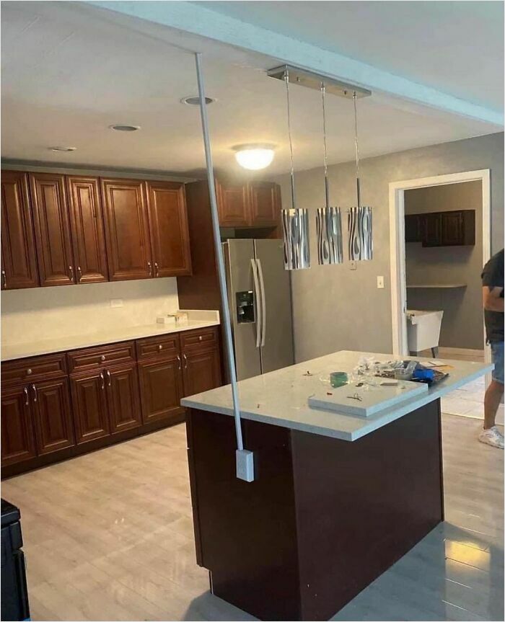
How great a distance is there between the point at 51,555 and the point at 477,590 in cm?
202

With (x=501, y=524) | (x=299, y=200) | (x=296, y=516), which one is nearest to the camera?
(x=296, y=516)

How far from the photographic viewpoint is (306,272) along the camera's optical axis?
5.45 meters

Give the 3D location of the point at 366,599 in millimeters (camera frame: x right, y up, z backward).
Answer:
(475, -1200, -2254)

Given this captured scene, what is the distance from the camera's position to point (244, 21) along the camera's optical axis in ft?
6.59

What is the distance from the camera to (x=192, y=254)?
5168 millimetres

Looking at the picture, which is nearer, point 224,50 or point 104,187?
point 224,50

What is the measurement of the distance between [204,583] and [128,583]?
35 centimetres

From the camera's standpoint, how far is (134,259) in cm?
471

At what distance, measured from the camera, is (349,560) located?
2.26 meters

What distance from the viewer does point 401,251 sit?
4.80 metres

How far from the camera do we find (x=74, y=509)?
326 cm

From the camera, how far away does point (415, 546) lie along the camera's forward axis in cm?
262

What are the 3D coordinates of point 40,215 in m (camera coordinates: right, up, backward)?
(-1.60, 0.72, -4.09)

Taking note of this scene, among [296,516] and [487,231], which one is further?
[487,231]

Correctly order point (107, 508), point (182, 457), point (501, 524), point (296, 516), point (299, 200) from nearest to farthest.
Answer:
point (296, 516) → point (501, 524) → point (107, 508) → point (182, 457) → point (299, 200)

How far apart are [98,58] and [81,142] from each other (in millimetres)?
1570

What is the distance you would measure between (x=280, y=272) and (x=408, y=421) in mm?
2953

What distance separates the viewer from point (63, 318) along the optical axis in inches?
182

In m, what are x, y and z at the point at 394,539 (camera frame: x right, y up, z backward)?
(0.66, -1.06, -2.51)

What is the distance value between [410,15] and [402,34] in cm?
20

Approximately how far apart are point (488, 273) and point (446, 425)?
139cm

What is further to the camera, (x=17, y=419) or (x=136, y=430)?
(x=136, y=430)
